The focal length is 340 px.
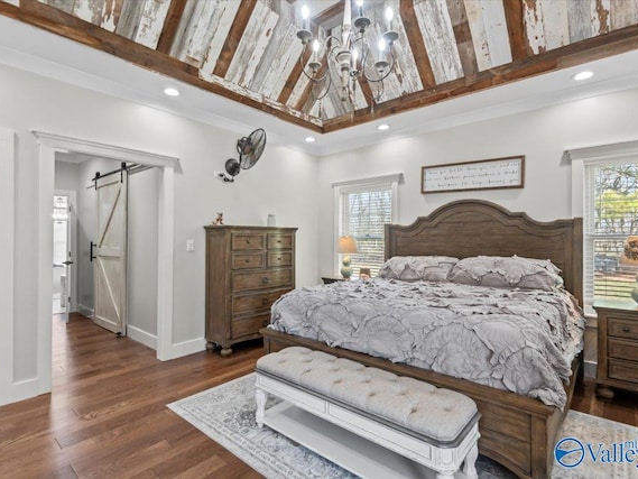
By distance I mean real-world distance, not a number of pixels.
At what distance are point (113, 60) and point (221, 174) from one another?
5.47 ft

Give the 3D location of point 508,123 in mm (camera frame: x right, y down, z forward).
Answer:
(2113, -1291, 3900)

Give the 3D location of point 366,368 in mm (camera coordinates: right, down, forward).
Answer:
(304, 841, 2253)

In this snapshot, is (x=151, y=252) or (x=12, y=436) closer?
(x=12, y=436)

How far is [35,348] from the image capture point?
9.39 feet

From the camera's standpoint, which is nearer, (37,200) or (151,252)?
(37,200)

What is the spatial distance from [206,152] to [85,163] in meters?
3.00

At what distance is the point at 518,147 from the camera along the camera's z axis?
3.84 meters

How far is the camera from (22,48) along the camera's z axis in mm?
2656

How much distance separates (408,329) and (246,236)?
2.41m

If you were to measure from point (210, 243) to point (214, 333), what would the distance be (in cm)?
106

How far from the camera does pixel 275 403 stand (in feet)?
9.10

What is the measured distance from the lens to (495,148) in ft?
13.1

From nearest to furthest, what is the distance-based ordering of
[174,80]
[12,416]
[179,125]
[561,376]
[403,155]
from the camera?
[561,376], [12,416], [174,80], [179,125], [403,155]

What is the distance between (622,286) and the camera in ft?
10.8

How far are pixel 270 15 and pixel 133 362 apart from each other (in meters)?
3.81

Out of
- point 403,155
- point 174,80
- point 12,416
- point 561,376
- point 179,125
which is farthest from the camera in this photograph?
point 403,155

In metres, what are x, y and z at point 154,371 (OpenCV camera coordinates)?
(-1.65, 1.32, 3.41)

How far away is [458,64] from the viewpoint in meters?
3.51

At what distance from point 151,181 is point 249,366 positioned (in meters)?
2.48

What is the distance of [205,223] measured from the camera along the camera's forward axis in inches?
164

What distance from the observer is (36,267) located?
2.88 metres
